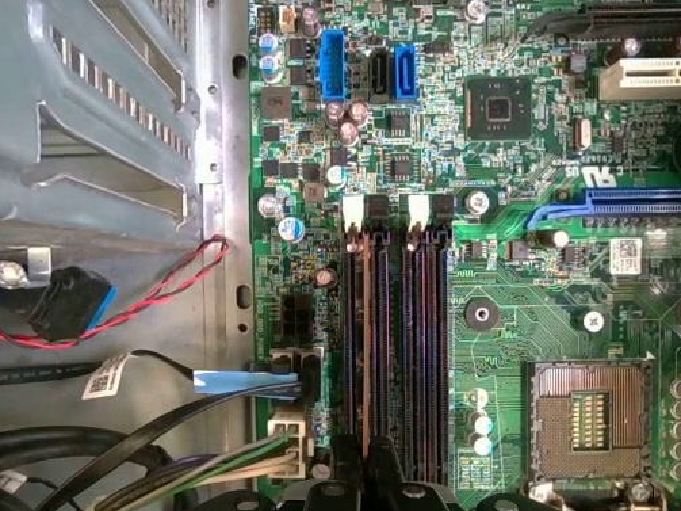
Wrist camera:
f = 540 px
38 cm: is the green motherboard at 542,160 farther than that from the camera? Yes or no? No.
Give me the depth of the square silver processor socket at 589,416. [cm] 18.9 cm.
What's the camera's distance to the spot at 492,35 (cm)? 19.2 cm.
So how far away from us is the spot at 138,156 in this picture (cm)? 13.1 cm.
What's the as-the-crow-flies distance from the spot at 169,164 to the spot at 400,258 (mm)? 80 mm.
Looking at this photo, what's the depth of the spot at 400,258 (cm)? 18.4 cm.
